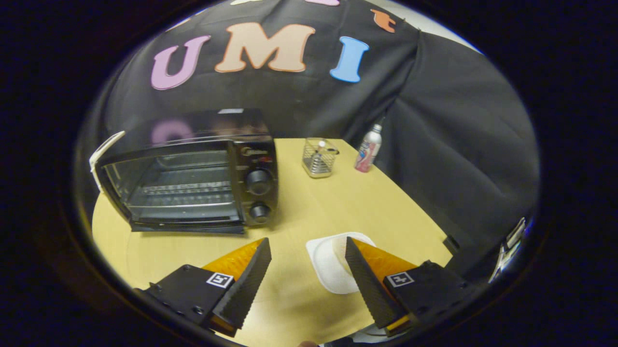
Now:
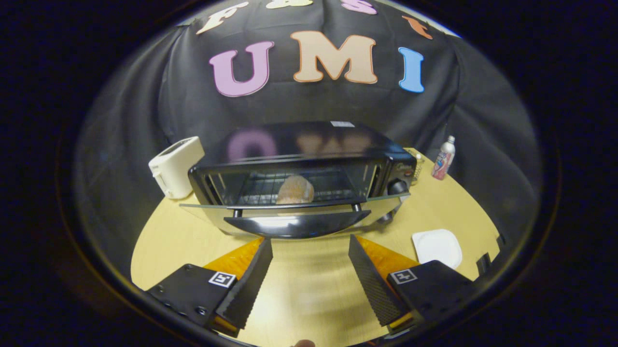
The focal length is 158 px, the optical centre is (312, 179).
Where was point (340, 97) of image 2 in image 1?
[262, 86]
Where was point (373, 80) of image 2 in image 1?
[300, 68]
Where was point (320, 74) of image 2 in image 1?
[243, 63]
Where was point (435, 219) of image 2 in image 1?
[348, 215]
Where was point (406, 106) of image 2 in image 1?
[335, 95]
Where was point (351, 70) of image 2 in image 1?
[277, 58]
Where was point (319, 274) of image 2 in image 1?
hidden
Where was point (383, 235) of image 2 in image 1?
[273, 234]
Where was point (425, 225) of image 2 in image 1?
[332, 223]
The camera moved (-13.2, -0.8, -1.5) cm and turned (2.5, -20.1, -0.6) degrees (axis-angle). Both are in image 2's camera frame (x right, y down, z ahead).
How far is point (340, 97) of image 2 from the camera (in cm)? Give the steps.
In image 1: (262, 86)
Lens distortion: too large to triangulate
Depth ≈ 56.6 cm
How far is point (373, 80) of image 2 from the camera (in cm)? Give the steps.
In image 1: (300, 68)
Lens distortion: too large to triangulate
Depth ≈ 51.2 cm
